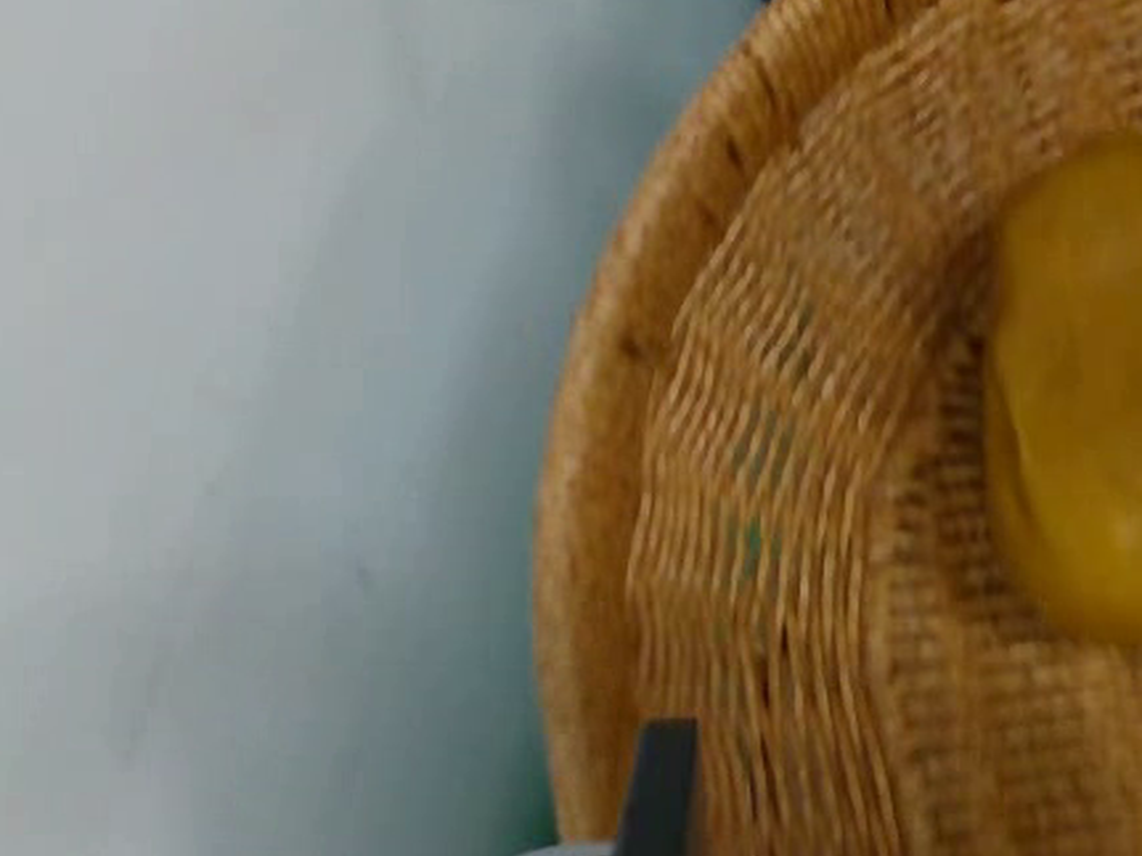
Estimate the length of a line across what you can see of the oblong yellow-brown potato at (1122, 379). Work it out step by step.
Actual span ~ 8.8 cm
Edge pixels: (1122, 131), (1122, 645)
Span in the image = 645 - 131 = 514 px
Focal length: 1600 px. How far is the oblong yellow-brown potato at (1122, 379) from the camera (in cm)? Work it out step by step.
Distance from the camera = focal length * actual span / span in the image = 1600 * 8.8 / 514 = 27.4 cm
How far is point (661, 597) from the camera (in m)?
0.289
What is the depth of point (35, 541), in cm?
34.0
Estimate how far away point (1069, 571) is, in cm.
26.2
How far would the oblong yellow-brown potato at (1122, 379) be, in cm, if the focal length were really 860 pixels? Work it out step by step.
Distance from the camera = focal length * actual span / span in the image = 860 * 8.8 / 514 = 14.7 cm
